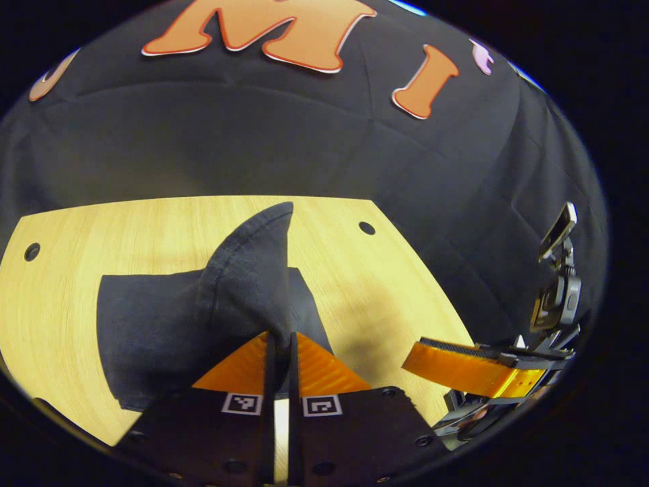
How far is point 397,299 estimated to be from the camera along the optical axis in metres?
0.412

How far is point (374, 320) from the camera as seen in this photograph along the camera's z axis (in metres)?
0.350

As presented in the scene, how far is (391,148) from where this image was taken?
50.5cm

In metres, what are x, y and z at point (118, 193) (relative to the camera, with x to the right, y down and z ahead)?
(-0.429, -0.131, 0.293)

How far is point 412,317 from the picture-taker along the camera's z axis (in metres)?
0.388

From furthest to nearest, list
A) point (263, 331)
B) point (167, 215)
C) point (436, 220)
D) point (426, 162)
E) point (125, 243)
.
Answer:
point (436, 220)
point (426, 162)
point (167, 215)
point (125, 243)
point (263, 331)

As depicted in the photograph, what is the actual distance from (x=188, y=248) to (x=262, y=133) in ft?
0.933

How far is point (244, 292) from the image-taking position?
12.7 cm

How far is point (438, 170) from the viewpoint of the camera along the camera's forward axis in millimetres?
648

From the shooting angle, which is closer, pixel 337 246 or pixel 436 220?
pixel 337 246

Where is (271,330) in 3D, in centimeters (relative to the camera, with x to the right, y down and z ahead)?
(-3.4, 6.6, 13.1)

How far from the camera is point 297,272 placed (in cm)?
37.6

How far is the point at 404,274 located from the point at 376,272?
0.086 metres

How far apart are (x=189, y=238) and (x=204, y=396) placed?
0.356 m

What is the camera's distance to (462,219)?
73.3 centimetres

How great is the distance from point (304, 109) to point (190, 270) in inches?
15.49

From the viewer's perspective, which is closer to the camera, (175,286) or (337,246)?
(175,286)
